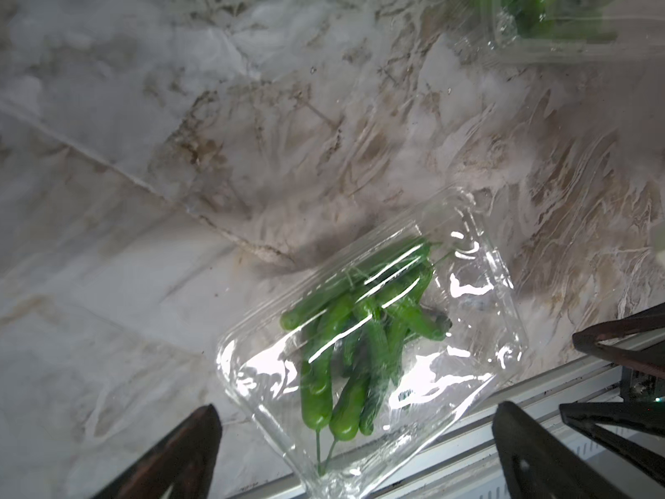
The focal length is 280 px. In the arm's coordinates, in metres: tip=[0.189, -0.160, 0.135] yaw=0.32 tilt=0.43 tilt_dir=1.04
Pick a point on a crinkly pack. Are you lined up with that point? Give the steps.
Crinkly pack: pixel (473, 345)
Going straight down, the gripper lands at: (306, 300)
Offset right in the image ≈ 0.158 m
Offset up in the image ≈ -0.062 m
Image right, in the arm's axes = (cos(yaw), sin(yaw)) = (cos(0.32), sin(0.32)) = (0.949, 0.315)
Image up, in the arm's axes = (-sin(yaw), cos(yaw)) = (-0.315, 0.949)
Move = offset right · image right + offset up · image up = 0.158 · (0.949, 0.315) + (-0.062) · (-0.315, 0.949) = (0.169, -0.009) m
Goal = tip + move = (0.189, -0.160) + (0.169, -0.009) = (0.358, -0.169) m
Distance to move = √(0.169² + (-0.009)²) = 0.169 m
Lined up (within 0.02 m)? 0.169 ≥ 0.02, so no
